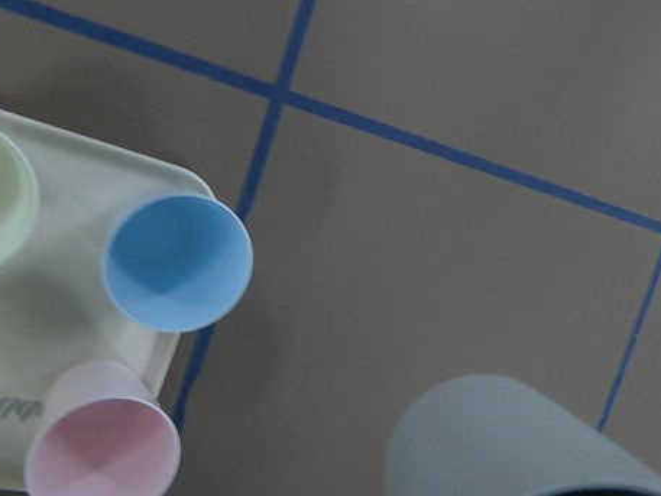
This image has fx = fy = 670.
Question: What is the depth value of point x=397, y=370? (Unit: centimetres) Number only.
Answer: 52.4

Question: Quick sanity check: point x=369, y=281 more than 84 centimetres out from the camera? Reply YES or NO.
Answer: NO

Question: Out of point x=88, y=233 and point x=457, y=204, which is closer in?
Answer: point x=88, y=233

Question: Compute the depth of point x=287, y=249 in camera coordinates. (Unit: centimetres) Number only.
Answer: 46.7

